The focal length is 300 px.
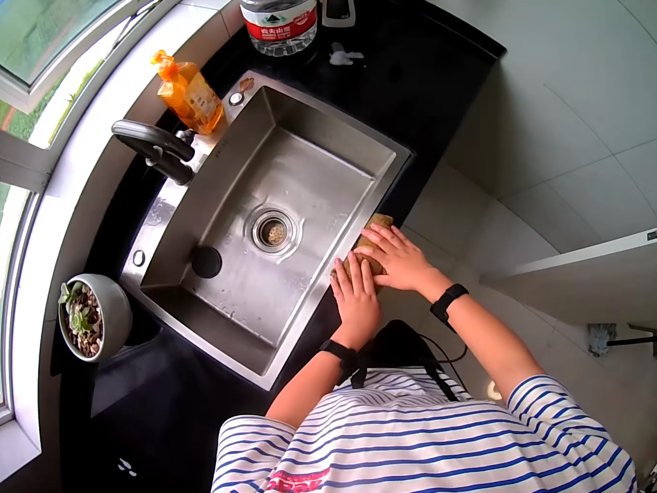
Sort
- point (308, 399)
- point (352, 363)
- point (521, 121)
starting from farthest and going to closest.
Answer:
point (521, 121)
point (352, 363)
point (308, 399)

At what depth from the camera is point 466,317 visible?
418 millimetres

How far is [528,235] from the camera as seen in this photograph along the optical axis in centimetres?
129.7

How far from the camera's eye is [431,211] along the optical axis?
1420mm

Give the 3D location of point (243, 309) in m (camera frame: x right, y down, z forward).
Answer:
(-0.234, 0.167, 0.784)

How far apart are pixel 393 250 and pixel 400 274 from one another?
0.165 ft

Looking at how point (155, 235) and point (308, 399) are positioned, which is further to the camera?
point (155, 235)

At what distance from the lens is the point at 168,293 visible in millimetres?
743

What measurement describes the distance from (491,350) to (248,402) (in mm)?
487

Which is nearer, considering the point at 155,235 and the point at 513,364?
the point at 513,364

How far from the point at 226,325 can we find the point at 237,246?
0.714 ft

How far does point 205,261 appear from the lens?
780 mm

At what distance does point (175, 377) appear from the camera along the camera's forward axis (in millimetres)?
576

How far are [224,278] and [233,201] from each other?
0.216 m

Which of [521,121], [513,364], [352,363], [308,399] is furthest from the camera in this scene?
[521,121]

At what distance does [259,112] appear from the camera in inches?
27.50

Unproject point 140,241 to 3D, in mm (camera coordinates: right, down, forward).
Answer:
(-447, -21, 609)

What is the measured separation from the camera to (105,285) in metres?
0.536

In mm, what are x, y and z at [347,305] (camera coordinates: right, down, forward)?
(34, 110, 555)

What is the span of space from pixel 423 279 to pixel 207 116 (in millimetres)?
562

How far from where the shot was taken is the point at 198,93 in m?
0.513

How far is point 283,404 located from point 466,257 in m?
1.262

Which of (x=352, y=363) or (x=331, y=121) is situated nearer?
(x=352, y=363)
